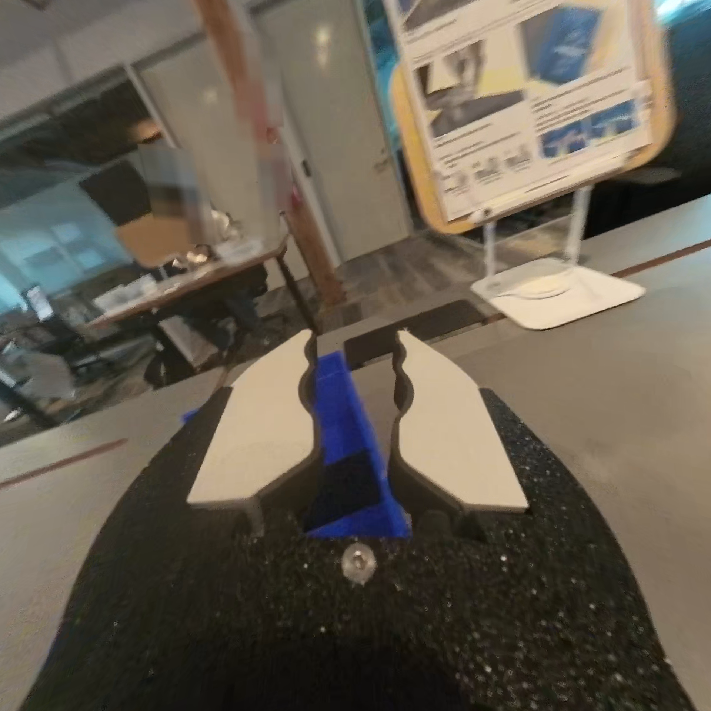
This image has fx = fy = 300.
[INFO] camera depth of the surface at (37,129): 2.98m
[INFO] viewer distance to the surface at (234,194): 3.33m
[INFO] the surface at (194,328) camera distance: 2.11m
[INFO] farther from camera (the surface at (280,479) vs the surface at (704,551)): the surface at (704,551)
